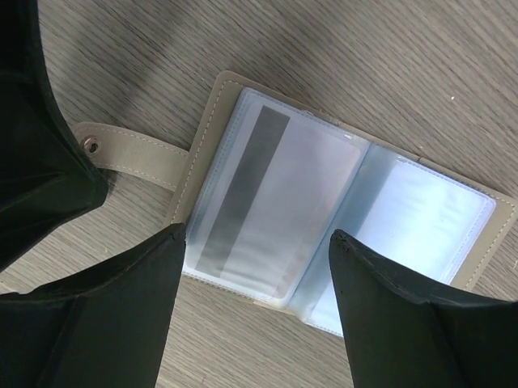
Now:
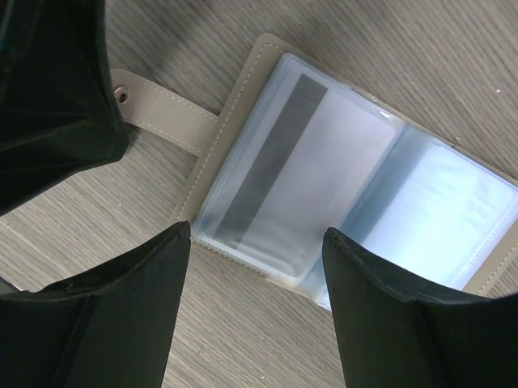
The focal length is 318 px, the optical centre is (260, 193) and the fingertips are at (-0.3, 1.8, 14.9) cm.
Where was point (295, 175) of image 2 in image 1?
[268, 201]
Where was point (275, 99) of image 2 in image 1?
[240, 131]
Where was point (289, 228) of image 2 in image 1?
[269, 253]
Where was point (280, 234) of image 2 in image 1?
[260, 258]
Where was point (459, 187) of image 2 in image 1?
[428, 200]
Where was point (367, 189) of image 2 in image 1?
[341, 207]
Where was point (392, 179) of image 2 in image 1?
[364, 195]
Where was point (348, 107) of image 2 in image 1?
[312, 133]
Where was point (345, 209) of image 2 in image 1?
[321, 228]
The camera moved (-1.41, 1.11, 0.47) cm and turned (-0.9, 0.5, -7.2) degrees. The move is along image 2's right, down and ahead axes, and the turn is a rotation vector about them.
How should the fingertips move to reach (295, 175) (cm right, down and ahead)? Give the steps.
In image 1: (268, 201)
Lens distortion: small
Corrected for the turn = (268, 201) rotated by (0.9, -0.5, 7.2) degrees = (264, 197)
Shift in x = 264 − 295 = -31 px
Pixels from centre = 264 − 260 = 4 px
Depth = (focal length × move right − pixels from centre × move ahead) ÷ shift = (318 × (-1.41) − 4 × 0.47) ÷ (-31) = (-448.38 − 1.88) ÷ (-31) = -450.26 ÷ (-31) = 14.5 cm
Right of the camera = (x − centre x) × depth ÷ focal length = (295 − 260) × 14.5 ÷ 318 = 1.6 cm
Down from the camera = (y − centre y) × depth ÷ focal length = (175 − 193) × 14.5 ÷ 318 = -0.8 cm
From the fingertips = (right, down, depth) − fingertips = (1.6, -0.8, 14.5) − (-0.3, 1.8, 14.9) = (1.9, -2.6, -0.4) cm
Would the fingertips close on that exact spot? no
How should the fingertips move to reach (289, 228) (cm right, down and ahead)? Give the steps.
In image 1: (269, 253)
Lens distortion: small
Corrected for the turn = (269, 253) rotated by (0.9, -0.5, 7.2) degrees = (259, 248)
Shift in x = 259 − 289 = -30 px
Pixels from centre = 259 − 260 = -1 px
Depth = (focal length × move right − pixels from centre × move ahead) ÷ shift = (318 × (-1.41) − (-1) × 0.47) ÷ (-30) = (-448.38 − (-0.47)) ÷ (-30) = -447.91 ÷ (-30) = 14.9 cm
Right of the camera = (x − centre x) × depth ÷ focal length = (289 − 260) × 14.9 ÷ 318 = 1.4 cm
Down from the camera = (y − centre y) × depth ÷ focal length = (228 − 193) × 14.9 ÷ 318 = 1.6 cm
From the fingertips = (right, down, depth) − fingertips = (1.4, 1.6, 14.9) − (-0.3, 1.8, 14.9) = (1.7, -0.2, 0.0) cm
Would the fingertips close on that exact spot? yes
